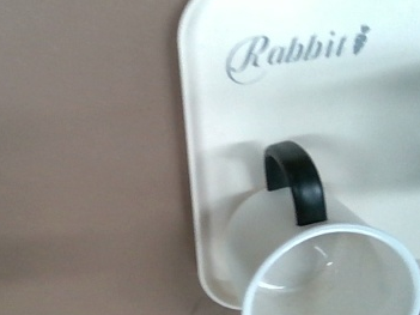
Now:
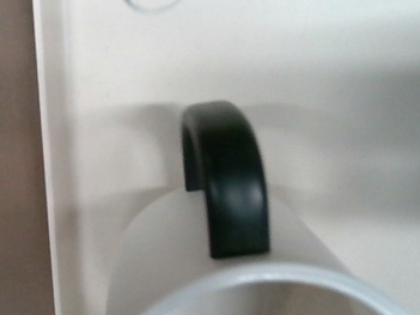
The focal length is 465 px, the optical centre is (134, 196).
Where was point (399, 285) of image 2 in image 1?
[414, 231]
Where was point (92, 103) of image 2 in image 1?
[214, 141]
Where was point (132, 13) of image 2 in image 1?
[235, 87]
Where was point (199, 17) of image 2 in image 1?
[274, 84]
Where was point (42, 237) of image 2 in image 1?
[183, 227]
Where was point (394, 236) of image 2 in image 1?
[406, 200]
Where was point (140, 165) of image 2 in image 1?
[244, 175]
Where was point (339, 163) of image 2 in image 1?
[366, 159]
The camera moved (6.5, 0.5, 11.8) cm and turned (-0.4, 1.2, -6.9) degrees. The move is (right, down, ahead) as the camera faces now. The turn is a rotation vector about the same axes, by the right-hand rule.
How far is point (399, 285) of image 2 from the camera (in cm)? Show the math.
Match in image 1: (414, 231)
Lens distortion: small
Without the rotation = (414, 231) rotated by (0.4, -1.2, 6.9) degrees = (395, 260)
Shift in y = 260 - 285 = -25 px
Pixels from centre = 260 - 196 = 64 px
Depth = (focal length · move down - pixels from centre · move ahead) / shift = (465 · 0.5 - 64 · 11.8) / (-25) = (232.5 - 755.2) / (-25) = -522.7 / (-25) = 20.9 cm
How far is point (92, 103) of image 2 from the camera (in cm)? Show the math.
Match in image 1: (214, 141)
Lens distortion: small
Without the rotation = (214, 141) rotated by (0.4, -1.2, 6.9) degrees = (210, 147)
Shift in x = 210 - 92 = 118 px
Pixels from centre = 210 - 134 = 76 px
Depth = (focal length · move right - pixels from centre · move ahead) / shift = (465 · 6.5 - 76 · 11.8) / 118 = (3022.5 - 896.8) / 118 = 2125.7 / 118 = 18.0 cm
